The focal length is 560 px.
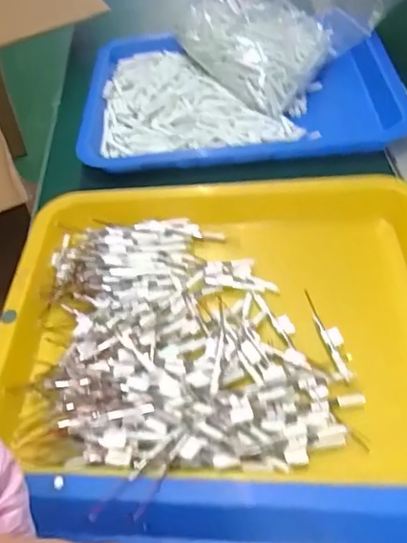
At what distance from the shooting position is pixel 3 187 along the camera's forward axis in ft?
2.188

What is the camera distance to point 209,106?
59.4 cm

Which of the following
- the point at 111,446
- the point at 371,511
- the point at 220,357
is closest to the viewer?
the point at 371,511

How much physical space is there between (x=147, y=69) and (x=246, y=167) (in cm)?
20.2

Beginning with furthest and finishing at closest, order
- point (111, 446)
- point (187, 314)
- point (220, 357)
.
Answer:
1. point (187, 314)
2. point (220, 357)
3. point (111, 446)

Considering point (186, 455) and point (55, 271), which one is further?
point (55, 271)

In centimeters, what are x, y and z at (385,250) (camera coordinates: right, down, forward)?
(15.5, -1.8, 49.3)

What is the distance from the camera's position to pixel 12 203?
670 mm

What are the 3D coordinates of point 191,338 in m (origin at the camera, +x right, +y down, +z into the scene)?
(-0.009, 0.049, 0.419)

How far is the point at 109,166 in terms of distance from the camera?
0.540 metres

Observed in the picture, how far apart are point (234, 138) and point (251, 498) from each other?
35.4 cm

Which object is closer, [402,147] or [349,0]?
[402,147]

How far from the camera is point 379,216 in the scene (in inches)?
18.80

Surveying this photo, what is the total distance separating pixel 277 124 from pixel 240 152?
62 mm

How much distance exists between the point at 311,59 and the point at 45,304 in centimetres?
38.5

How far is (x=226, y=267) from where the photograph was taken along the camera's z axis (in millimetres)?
457

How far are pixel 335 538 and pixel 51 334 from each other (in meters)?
0.232

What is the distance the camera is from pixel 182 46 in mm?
674

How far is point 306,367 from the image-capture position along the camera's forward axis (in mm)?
395

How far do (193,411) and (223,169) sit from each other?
27.6 centimetres

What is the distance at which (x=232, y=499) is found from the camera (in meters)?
0.326

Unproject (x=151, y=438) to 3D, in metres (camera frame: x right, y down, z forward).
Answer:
(-0.032, 0.101, 0.354)

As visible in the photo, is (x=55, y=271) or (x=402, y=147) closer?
(x=55, y=271)
